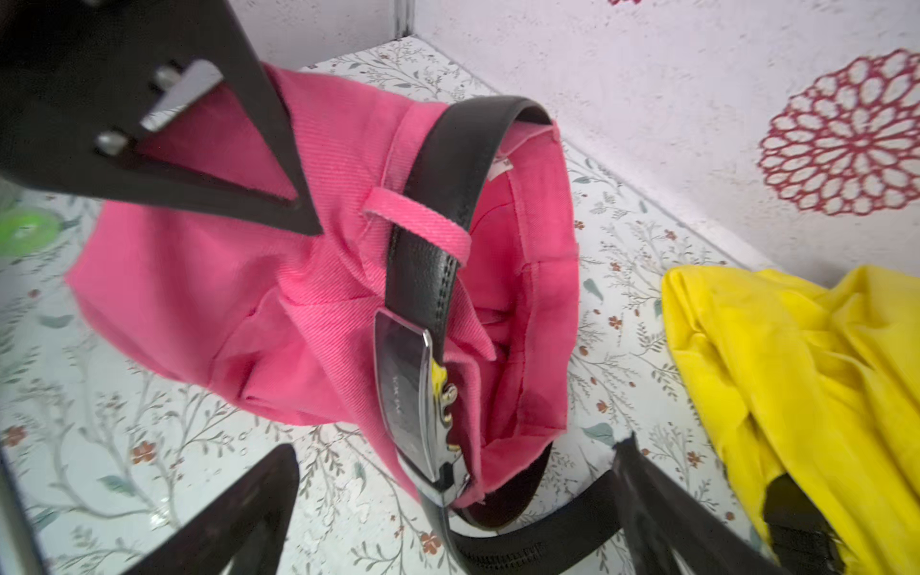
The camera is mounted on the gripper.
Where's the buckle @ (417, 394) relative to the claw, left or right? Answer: left
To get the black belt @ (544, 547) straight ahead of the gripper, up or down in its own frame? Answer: down
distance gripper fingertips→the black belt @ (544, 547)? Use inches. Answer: 8.8 in
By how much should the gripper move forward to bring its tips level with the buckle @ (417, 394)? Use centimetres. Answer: 3.0 cm
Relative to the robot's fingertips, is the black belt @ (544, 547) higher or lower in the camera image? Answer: lower
